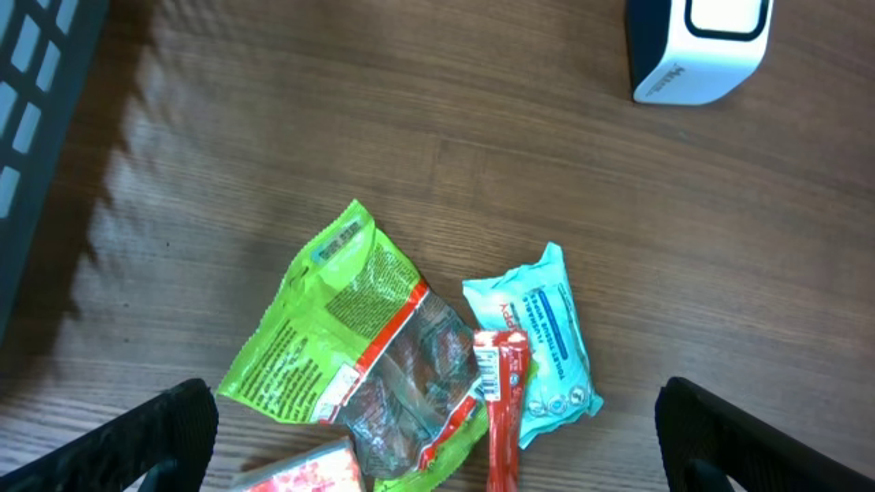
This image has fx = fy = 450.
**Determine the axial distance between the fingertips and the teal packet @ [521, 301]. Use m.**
0.186 meters

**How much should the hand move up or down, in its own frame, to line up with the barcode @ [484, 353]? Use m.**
down 0.111 meters

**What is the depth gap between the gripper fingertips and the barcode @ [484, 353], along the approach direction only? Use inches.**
6.0 inches

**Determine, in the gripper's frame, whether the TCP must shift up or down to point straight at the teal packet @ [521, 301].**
down

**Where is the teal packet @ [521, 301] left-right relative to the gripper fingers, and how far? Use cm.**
right 5.7 centimeters

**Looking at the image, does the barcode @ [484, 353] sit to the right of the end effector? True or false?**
true

